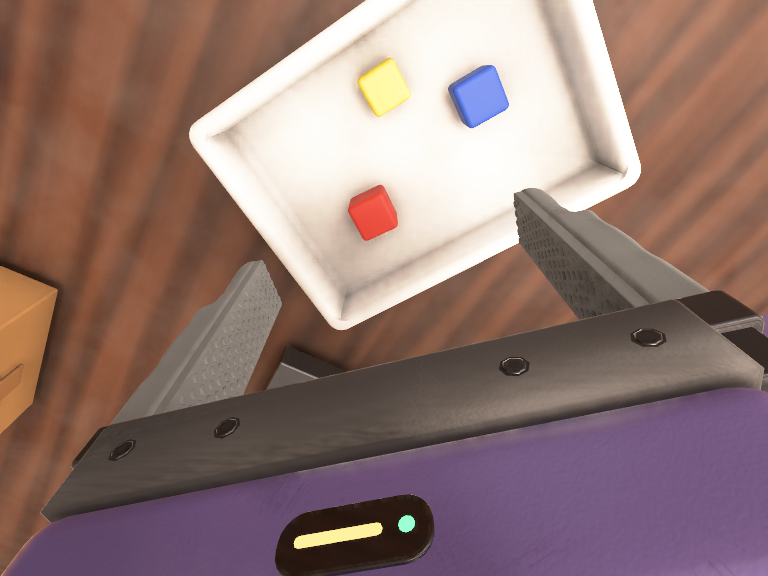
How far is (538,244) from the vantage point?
0.150 m

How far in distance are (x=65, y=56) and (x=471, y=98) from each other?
0.260 metres

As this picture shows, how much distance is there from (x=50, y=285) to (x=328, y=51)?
305mm

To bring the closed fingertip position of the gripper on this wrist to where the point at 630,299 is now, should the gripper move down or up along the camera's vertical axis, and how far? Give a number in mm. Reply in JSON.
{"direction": "down", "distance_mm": 19}

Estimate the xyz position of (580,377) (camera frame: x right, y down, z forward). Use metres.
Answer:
(0.029, 0.013, 0.062)

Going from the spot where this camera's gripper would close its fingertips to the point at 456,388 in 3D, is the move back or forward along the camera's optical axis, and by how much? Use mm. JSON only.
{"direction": "back", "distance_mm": 118}

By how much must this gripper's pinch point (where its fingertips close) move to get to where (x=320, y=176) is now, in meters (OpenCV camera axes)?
(-0.046, -0.060, 0.099)

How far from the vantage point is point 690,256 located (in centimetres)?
33.6

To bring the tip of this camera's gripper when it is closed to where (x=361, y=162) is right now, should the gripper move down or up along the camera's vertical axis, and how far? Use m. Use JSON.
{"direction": "up", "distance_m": 0.068}

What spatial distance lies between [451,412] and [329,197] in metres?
0.247

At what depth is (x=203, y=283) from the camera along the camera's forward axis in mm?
347

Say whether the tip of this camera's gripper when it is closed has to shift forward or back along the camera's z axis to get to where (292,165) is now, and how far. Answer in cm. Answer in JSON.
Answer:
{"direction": "forward", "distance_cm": 9.5}

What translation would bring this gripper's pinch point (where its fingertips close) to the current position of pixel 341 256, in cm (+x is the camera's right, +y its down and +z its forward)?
(-3.4, -0.7, 12.6)

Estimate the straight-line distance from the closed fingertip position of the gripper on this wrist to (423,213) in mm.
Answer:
120

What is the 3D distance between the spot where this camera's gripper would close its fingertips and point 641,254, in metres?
0.101

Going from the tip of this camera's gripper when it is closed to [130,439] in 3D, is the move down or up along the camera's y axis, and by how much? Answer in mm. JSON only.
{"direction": "down", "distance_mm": 44}

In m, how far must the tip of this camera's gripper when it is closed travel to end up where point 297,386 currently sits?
0.114

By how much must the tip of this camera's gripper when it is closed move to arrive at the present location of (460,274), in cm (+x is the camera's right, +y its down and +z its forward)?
(6.0, 0.5, 15.8)

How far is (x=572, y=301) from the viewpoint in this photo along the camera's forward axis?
13.0cm

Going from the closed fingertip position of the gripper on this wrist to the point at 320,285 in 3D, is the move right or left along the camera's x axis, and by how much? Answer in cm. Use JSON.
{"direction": "left", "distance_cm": 4.7}
